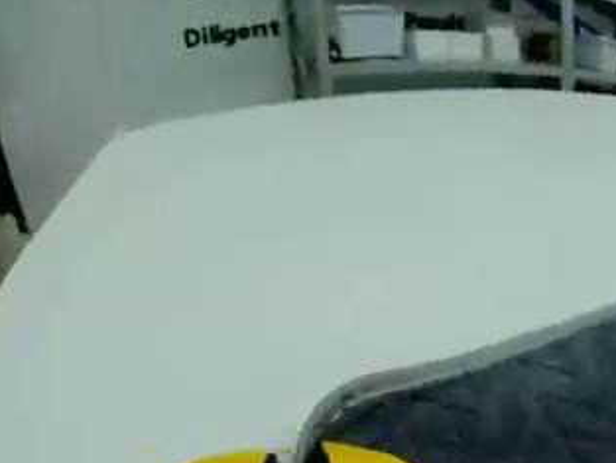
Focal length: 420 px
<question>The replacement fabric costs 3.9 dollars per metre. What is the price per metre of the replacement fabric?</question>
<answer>The replacement fabric costs 3.9 dollars per metre.</answer>
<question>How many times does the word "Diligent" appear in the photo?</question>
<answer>The word "Diligent" appears once.</answer>
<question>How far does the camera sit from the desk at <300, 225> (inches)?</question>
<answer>Measured from the camera, the desk at <300, 225> is 10.6 inches away.</answer>
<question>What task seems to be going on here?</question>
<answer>Possibly handling a dark quilted cloth</answer>
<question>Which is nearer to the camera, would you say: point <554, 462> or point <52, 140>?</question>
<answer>Of point <52, 140> and point <554, 462>, the one nearer the lens is point <554, 462>.</answer>
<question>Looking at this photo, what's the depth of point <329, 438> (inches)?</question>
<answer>Measured from the camera, point <329, 438> is 4.8 inches away.</answer>
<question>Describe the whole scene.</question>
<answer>A broad white surface fills most of the view, with a dark quilted fabric edged in grey at the lower right. Something yellow shows at the bottom edge. Behind the surface are a pale wall with black lettering and shelves holding white containers and other items.</answer>
